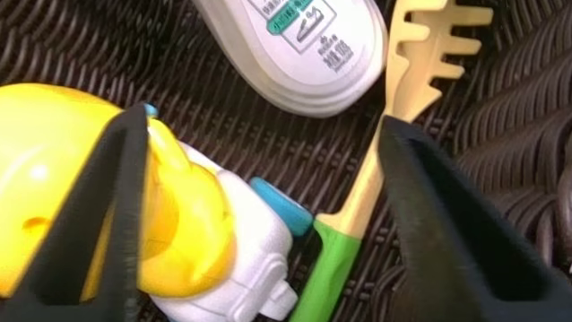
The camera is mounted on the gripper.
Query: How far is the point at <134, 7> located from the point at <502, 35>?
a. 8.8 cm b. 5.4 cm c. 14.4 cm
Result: c. 14.4 cm
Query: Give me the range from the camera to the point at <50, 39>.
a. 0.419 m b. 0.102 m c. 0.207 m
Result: c. 0.207 m
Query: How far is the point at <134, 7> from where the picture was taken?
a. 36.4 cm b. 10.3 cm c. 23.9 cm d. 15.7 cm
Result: c. 23.9 cm
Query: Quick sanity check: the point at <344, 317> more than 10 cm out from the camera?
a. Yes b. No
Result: a. Yes
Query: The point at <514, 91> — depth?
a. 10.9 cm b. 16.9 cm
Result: b. 16.9 cm
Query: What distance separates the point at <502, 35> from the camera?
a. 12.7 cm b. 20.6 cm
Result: b. 20.6 cm
